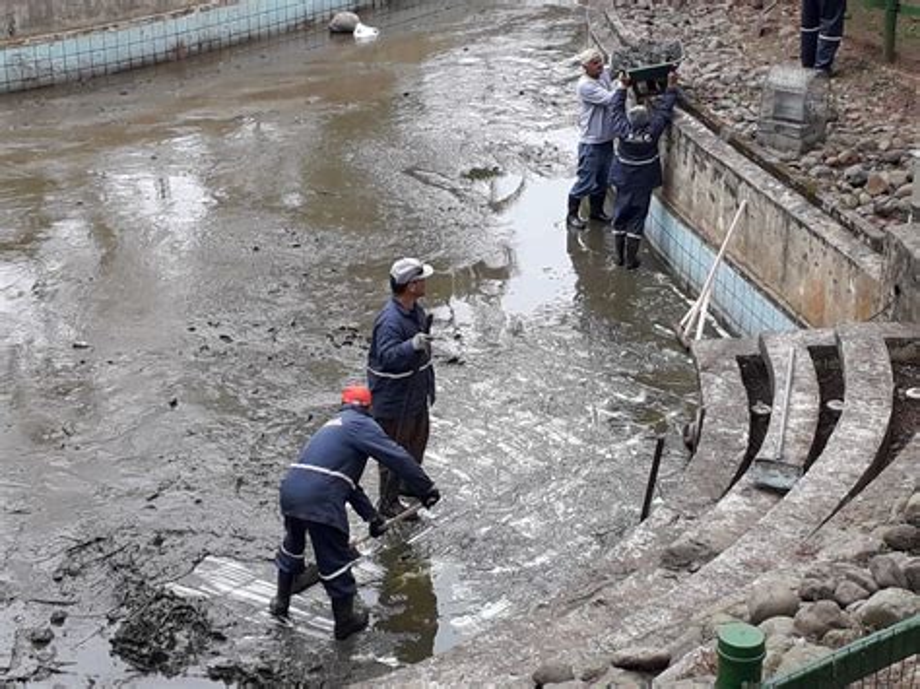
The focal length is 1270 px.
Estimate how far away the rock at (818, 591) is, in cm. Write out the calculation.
Edge pixels: (798, 591), (834, 587)
Real size ≈ 13.2 cm
Apparent size = √((834 − 798)² + (591 − 587)²) = 36 px
Depth = focal length × real size / apparent size = 1270 × 13.2 / 36 = 465.7 cm
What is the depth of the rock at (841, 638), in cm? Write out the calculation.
Edge pixels: (821, 644), (860, 631)
Real size ≈ 14.0 cm
Apparent size = √((860 − 821)² + (644 − 631)²) = 41 px
Depth = focal length × real size / apparent size = 1270 × 14.0 / 41 = 433.7 cm
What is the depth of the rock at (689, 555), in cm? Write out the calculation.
Edge pixels: (664, 550), (716, 555)
Real size ≈ 23.7 cm
Apparent size = √((716 − 664)² + (555 − 550)²) = 52 px
Depth = focal length × real size / apparent size = 1270 × 23.7 / 52 = 578.8 cm
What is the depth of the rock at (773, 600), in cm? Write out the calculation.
Edge pixels: (747, 602), (800, 602)
Real size ≈ 19.2 cm
Apparent size = 800 − 747 = 53 px
Depth = focal length × real size / apparent size = 1270 × 19.2 / 53 = 460.1 cm
